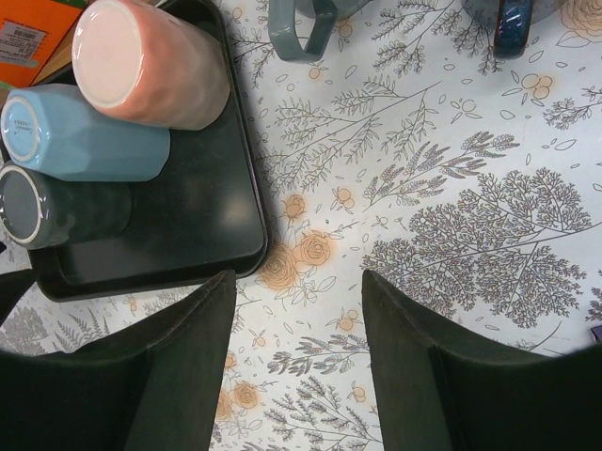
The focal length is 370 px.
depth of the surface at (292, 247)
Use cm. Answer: Around 31.7 centimeters.
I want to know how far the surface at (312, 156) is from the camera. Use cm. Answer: Around 29.7 centimeters.
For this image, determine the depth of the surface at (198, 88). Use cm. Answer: Around 28.6 centimeters.
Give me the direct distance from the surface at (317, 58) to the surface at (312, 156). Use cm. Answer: Around 9.0 centimeters.
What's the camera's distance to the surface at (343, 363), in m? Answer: Around 0.313 meters.
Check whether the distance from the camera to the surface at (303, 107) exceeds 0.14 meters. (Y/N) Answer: Y.
